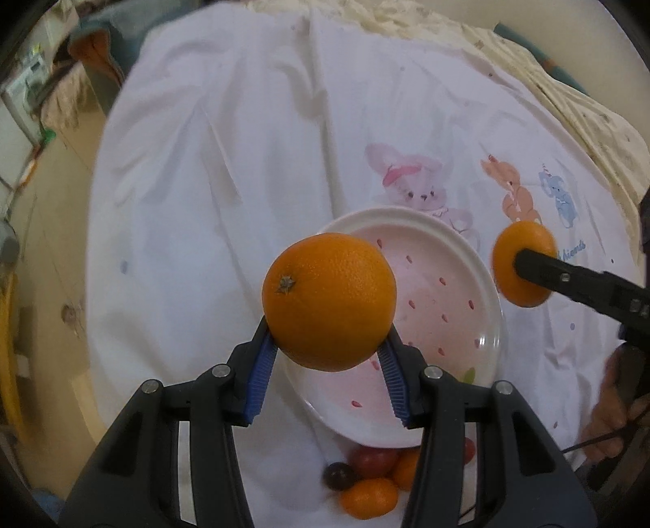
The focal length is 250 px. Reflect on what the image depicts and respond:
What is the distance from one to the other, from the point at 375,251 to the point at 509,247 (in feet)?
0.345

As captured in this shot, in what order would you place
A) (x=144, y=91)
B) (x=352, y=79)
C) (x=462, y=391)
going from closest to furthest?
(x=462, y=391) < (x=144, y=91) < (x=352, y=79)

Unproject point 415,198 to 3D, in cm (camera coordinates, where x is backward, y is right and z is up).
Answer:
(-24.3, 9.2, 6.5)

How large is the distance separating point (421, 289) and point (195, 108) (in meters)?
0.317

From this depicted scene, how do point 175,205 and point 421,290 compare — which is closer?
point 175,205

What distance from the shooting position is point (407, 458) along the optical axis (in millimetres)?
143

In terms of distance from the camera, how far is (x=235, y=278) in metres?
0.181

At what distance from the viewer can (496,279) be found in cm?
14.4

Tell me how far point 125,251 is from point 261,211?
0.120 m

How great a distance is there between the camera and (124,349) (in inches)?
5.28

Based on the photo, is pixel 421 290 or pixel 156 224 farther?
pixel 421 290

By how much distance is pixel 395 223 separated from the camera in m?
0.217

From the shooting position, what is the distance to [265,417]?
0.146m

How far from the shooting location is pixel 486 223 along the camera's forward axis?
9.60 inches

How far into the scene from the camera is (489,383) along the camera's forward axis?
0.164m

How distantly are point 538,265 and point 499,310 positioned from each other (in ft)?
0.318

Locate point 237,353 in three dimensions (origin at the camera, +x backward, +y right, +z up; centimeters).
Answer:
(-8.6, -3.4, -3.5)

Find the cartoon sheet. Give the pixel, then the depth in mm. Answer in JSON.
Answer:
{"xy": [243, 162], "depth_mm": 217}
